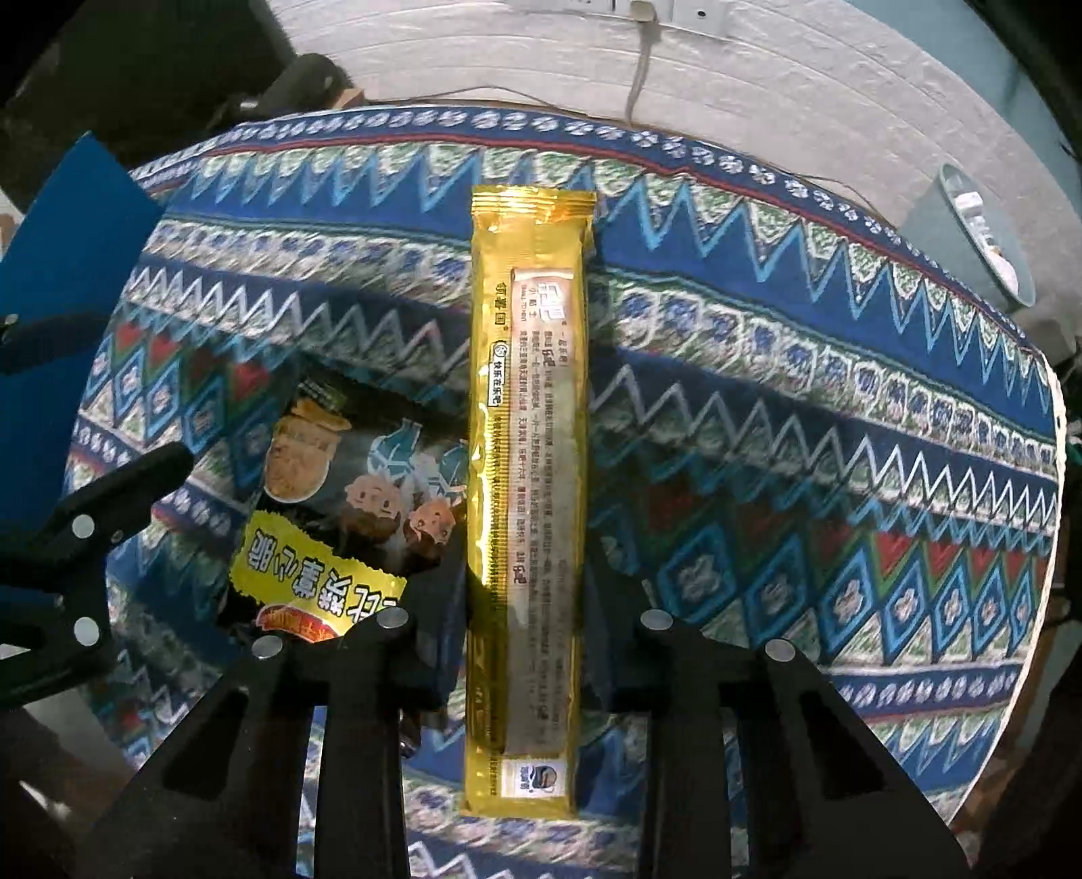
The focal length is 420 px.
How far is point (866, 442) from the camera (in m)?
0.12
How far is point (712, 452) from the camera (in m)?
0.14
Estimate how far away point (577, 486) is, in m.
0.10
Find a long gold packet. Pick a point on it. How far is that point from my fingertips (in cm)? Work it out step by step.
Where the fingertips would meet: at (527, 553), depth ≈ 12.9 cm
Long gold packet: at (531, 236), depth ≈ 12.0 cm
Ahead = object depth - fingertip depth = 12.0 - 12.9 = -0.9 cm
Right of the fingertips ≈ 0.1 cm
Down from the fingertips ≈ -9.9 cm
Total distance = √(ahead² + right² + down²) = √((-0.9)² + 0.1² + (-9.9)²) = 9.9 cm
